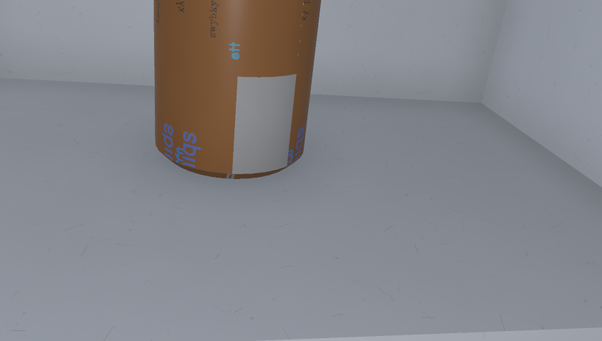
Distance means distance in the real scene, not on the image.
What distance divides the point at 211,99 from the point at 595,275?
0.201m

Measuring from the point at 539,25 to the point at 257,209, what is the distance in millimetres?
277

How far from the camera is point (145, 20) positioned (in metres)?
0.410

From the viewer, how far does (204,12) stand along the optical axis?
0.255 meters

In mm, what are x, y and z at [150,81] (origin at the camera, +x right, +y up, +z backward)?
(-120, 71, -431)

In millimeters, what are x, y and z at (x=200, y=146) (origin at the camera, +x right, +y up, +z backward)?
(-53, 13, -284)

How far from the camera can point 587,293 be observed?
0.234 m

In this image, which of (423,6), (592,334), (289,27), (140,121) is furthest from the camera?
(423,6)

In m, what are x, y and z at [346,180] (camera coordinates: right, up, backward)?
(0.027, -0.006, -0.312)

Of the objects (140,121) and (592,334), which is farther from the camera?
(140,121)

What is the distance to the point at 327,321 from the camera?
0.656 ft

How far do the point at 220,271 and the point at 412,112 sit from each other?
26.8 centimetres

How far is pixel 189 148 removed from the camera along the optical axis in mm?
287

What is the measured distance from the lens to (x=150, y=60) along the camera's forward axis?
0.424 meters

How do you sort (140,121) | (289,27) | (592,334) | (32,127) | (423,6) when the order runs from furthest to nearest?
(423,6), (140,121), (32,127), (289,27), (592,334)

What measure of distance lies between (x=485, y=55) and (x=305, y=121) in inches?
9.20

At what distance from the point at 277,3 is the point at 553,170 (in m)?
0.221

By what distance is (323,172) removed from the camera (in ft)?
1.041

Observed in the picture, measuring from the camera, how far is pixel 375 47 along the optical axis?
0.450m

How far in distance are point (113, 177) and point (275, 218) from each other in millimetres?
91

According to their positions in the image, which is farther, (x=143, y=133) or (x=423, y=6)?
(x=423, y=6)

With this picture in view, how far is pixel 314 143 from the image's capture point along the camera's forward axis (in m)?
0.357
